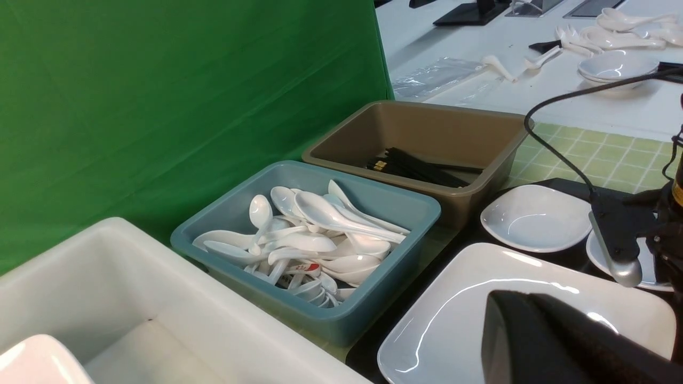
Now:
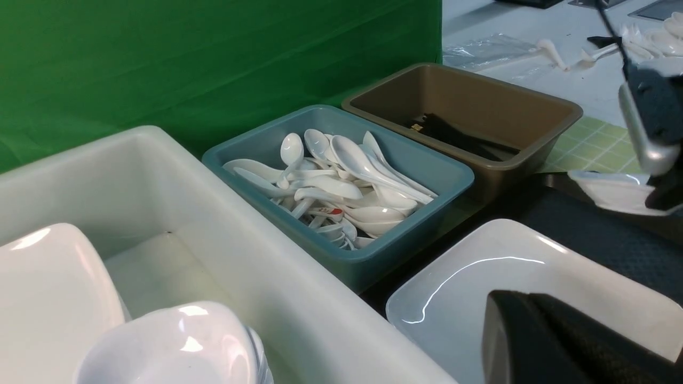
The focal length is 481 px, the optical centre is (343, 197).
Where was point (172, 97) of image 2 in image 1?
[130, 185]
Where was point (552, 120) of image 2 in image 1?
[507, 135]
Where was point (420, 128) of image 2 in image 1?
[384, 164]
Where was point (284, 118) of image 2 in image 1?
[248, 181]
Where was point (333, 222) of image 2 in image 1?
[312, 277]
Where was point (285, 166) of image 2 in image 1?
[255, 230]
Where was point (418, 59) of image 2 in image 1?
[369, 99]
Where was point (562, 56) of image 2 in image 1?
[508, 68]
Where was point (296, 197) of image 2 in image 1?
[270, 261]
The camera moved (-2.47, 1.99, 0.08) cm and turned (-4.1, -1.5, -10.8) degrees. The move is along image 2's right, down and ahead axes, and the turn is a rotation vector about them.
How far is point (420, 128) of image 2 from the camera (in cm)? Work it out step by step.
Match in image 1: (384, 164)
Lens distortion: small
Corrected for the turn = (384, 164) rotated by (4.1, 1.5, 10.8) degrees = (406, 139)
Parallax in x = 406 - 420 = -14 px
Pixels from centre = 406 - 343 = 63 px
Depth = (focal length * move right - pixels from centre * move ahead) / parallax = (481 * (-2.47) - 63 * 0.08) / (-14) = (-1188.07 - 5.04) / (-14) = -1193.11 / (-14) = 85.2 cm
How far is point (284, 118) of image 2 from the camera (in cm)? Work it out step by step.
Match in image 1: (248, 181)
Lens distortion: small
Corrected for the turn = (248, 181) rotated by (4.1, 1.5, 10.8) degrees = (268, 130)
Parallax in x = 268 - 284 = -16 px
Pixels from centre = 268 - 343 = -75 px
Depth = (focal length * move right - pixels from centre * move ahead) / parallax = (481 * (-2.47) - (-75) * 0.08) / (-16) = (-1188.07 - (-6)) / (-16) = -1182.07 / (-16) = 73.9 cm
